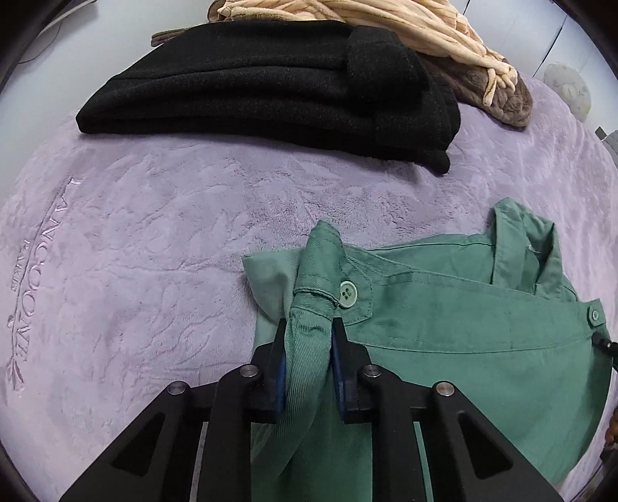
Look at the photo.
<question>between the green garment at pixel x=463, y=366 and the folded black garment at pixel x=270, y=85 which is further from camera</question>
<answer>the folded black garment</answer>
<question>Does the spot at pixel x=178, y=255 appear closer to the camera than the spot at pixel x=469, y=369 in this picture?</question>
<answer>no</answer>
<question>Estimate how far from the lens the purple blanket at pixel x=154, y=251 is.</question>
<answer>13.3 cm</answer>
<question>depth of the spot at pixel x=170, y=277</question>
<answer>12.8 cm</answer>
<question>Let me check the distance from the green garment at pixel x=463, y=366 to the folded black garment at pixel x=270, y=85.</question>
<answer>23.4 cm</answer>
